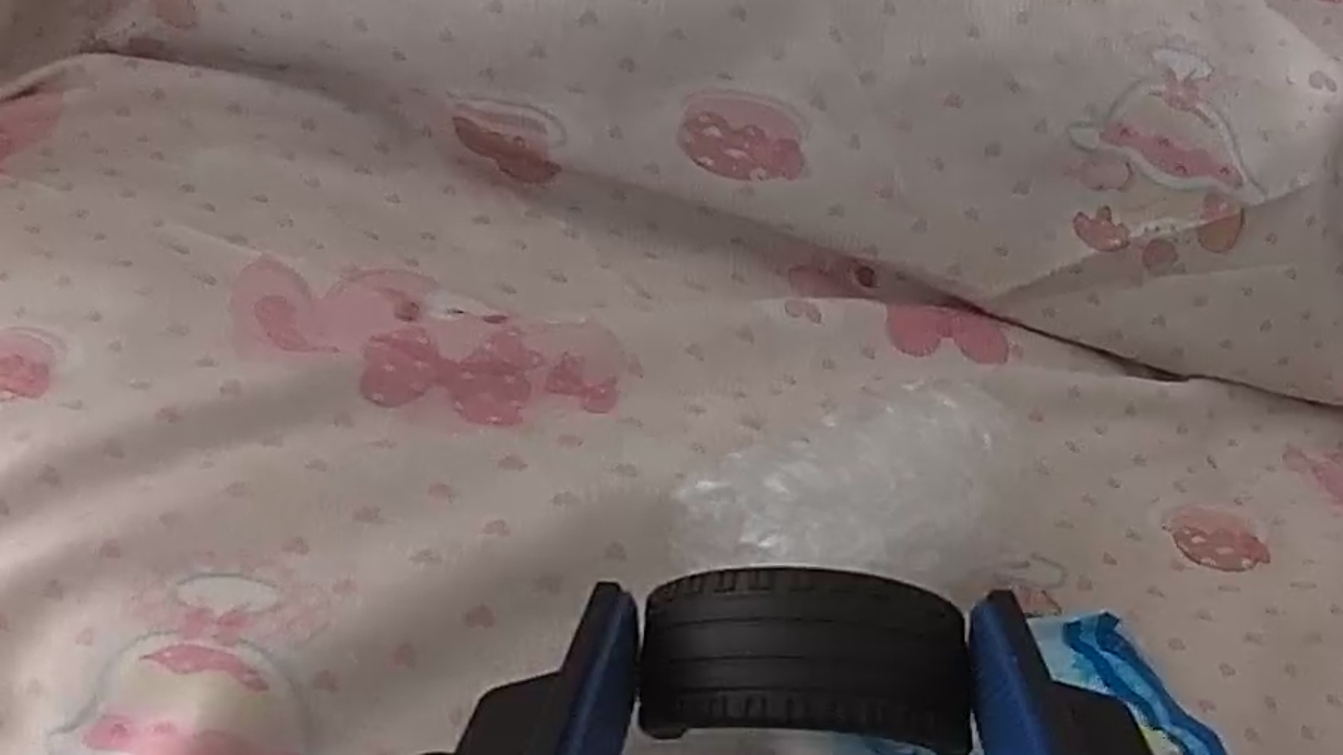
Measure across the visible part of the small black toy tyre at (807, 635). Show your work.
Physical size: about 2.0 cm
Endpoints: (802, 730), (812, 568)
Apparent size = sqrt((812 - 802)^2 + (730 - 568)^2) = 162 px
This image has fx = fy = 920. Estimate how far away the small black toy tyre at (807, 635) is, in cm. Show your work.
Depth = focal length * physical size / apparent size = 920 * 2.0 / 162 = 11.4 cm
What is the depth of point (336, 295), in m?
0.167
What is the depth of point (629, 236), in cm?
21.2
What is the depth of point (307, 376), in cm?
15.1
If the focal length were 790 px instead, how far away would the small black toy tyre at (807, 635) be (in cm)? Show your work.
Depth = focal length * physical size / apparent size = 790 * 2.0 / 162 = 9.8 cm
